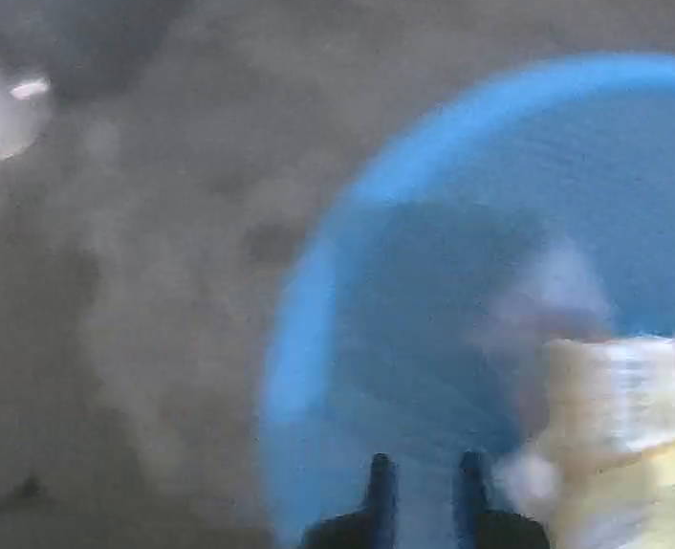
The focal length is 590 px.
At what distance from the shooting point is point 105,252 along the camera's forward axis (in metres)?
0.627

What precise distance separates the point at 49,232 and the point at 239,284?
0.379 metres

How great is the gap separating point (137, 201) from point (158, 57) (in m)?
0.290

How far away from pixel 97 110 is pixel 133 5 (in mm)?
174

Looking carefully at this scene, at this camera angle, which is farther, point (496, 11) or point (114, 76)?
point (114, 76)

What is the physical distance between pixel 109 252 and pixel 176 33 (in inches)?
15.31

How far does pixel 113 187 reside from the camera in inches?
26.91

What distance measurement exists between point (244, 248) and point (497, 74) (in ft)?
0.883

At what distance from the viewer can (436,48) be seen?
0.530 meters

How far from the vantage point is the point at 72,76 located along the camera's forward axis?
78.2 cm

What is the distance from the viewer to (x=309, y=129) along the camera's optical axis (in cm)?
55.6

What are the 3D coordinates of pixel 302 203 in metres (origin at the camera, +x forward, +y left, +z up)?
(0.511, 0.031, 0.062)

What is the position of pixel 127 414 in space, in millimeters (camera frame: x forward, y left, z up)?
(499, 194, -121)

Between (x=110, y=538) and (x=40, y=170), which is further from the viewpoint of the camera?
(x=40, y=170)

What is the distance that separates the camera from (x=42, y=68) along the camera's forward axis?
2.442 ft

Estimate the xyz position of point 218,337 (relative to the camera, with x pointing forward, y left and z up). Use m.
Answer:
(0.487, 0.101, -0.051)

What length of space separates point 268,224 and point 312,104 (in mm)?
140

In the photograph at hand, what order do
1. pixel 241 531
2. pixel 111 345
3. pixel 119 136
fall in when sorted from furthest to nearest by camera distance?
pixel 119 136, pixel 111 345, pixel 241 531

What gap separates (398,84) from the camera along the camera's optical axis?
529 millimetres

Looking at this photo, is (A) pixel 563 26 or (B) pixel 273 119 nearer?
(A) pixel 563 26

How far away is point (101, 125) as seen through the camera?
2.576 ft

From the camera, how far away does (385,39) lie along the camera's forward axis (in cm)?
57.3

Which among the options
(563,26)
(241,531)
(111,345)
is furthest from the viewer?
(111,345)
